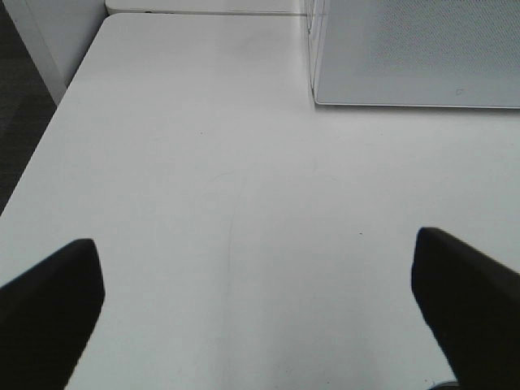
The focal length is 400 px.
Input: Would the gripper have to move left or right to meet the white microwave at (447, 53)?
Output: Right
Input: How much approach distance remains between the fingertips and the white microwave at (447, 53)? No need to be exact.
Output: 38 centimetres
